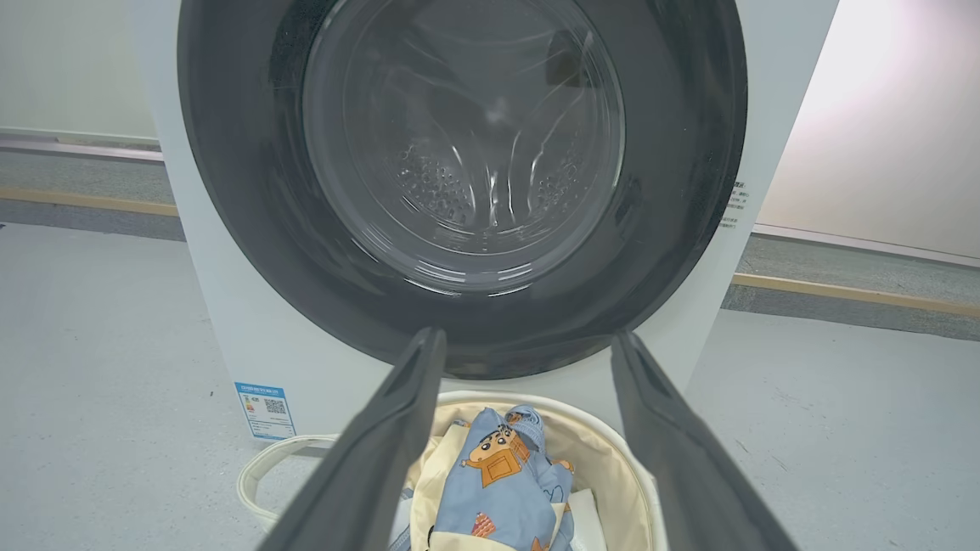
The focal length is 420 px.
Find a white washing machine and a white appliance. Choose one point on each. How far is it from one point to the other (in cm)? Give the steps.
White washing machine: at (470, 166), depth ≈ 43.4 cm
White appliance: at (300, 372), depth ≈ 54.1 cm
Gap in the image plane ≈ 33.3 cm
Depth gap = 54.1 - 43.4 = 10.7 cm
Distance = √(gap in the image plane² + depth gap²) = √(33.3² + 10.7²) = 35.0 cm
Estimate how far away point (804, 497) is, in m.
0.70
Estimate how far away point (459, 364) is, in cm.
47.3
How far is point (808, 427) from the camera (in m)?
0.85
